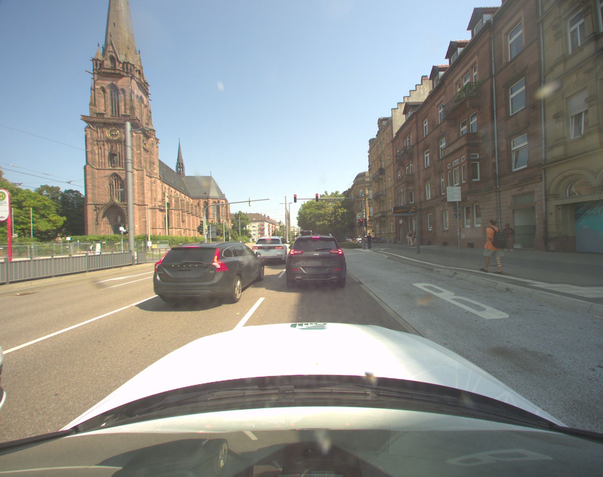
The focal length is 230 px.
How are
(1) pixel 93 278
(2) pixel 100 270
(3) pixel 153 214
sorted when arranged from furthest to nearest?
(3) pixel 153 214 > (2) pixel 100 270 > (1) pixel 93 278

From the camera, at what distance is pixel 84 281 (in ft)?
33.5

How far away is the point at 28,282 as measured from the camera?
8.65 m

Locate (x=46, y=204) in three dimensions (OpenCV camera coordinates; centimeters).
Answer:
(-5039, -632, 4383)

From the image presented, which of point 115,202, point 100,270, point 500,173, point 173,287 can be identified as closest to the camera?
point 173,287

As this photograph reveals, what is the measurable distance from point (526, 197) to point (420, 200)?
1284 centimetres

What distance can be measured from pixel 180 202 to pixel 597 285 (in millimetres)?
84940

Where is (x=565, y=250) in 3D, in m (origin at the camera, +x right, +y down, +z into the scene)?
(14.01, 0.69, 12.19)

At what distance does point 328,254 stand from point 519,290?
14.7ft

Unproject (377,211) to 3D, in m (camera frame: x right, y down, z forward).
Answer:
(13.96, -4.94, 43.98)

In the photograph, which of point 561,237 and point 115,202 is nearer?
point 561,237

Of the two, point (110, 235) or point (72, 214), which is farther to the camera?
point (72, 214)

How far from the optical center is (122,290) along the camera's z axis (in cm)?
753

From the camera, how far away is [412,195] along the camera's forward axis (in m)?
30.2

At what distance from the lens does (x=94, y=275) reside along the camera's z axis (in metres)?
11.1

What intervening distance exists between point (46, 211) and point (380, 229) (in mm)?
65399

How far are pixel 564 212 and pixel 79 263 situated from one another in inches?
973

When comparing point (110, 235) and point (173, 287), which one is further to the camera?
point (110, 235)

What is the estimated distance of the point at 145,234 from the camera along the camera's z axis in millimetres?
47764

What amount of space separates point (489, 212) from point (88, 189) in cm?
7701

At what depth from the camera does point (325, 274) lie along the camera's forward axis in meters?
6.37

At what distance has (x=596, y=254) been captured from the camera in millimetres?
10349

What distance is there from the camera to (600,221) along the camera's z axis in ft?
36.2
